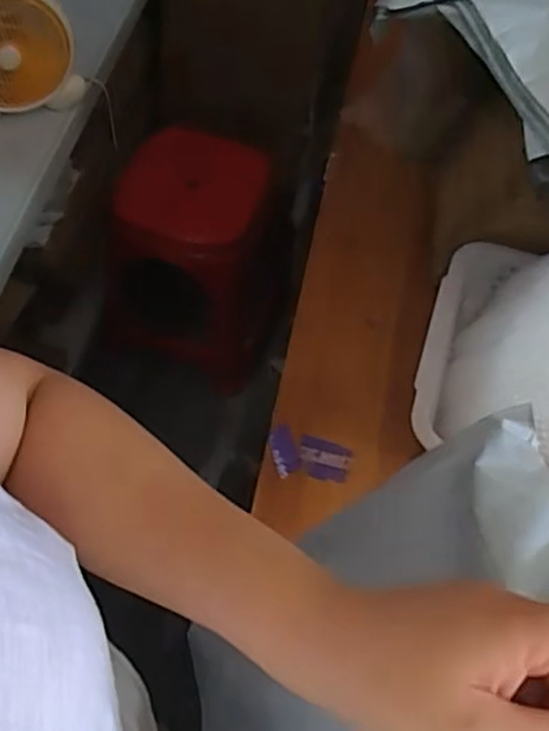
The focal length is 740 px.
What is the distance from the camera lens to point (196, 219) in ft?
4.71

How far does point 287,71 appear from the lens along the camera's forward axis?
1688 millimetres

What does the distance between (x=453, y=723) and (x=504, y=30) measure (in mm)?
616

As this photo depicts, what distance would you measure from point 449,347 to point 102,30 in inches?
51.28

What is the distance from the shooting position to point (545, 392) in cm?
64.4

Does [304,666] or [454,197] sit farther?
[454,197]

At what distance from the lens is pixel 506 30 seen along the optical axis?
682 mm

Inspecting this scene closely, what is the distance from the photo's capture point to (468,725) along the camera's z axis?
25.8cm

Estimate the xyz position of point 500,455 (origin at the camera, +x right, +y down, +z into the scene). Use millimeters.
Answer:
(156, 63, 532)

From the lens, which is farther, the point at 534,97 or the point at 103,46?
the point at 103,46

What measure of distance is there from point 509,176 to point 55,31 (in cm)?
80.4

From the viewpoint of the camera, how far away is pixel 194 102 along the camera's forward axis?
5.859ft

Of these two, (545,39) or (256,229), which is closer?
(545,39)

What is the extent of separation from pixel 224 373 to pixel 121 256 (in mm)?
372

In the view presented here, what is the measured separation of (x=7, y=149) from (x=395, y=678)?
120.5 centimetres

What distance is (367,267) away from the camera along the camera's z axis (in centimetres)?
89.1

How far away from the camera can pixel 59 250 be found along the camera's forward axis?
1354 mm

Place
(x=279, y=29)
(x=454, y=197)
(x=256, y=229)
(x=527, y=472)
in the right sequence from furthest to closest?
1. (x=279, y=29)
2. (x=256, y=229)
3. (x=454, y=197)
4. (x=527, y=472)

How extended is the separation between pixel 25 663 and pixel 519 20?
677 millimetres

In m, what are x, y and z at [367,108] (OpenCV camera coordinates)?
(0.126, -0.358, 1.043)

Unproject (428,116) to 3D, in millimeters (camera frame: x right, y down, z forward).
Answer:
(192, -317, 958)

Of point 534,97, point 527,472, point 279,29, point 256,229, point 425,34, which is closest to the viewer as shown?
point 527,472

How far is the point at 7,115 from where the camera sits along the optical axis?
1.22m
